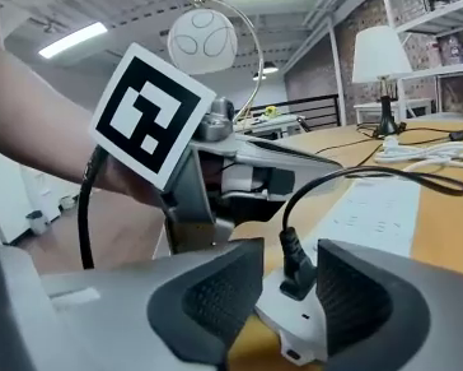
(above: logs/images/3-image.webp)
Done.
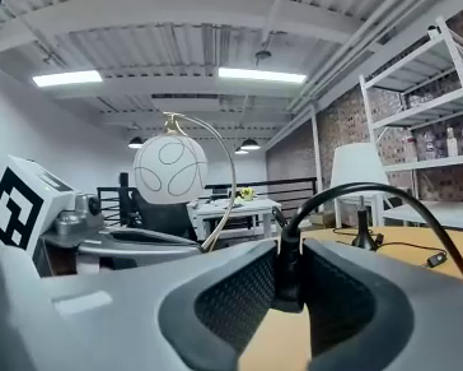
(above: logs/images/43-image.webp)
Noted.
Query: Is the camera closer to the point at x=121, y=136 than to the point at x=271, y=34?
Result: No
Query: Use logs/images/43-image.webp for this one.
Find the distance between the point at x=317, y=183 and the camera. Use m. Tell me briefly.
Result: Looks like 3.189 m.
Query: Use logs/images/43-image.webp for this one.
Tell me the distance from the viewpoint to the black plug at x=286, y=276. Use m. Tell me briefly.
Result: It's roughly 0.104 m from the lens.
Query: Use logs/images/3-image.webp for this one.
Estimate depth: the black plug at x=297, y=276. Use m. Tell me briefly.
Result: Close to 0.113 m.
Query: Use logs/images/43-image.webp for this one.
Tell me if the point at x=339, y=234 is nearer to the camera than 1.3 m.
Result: Yes
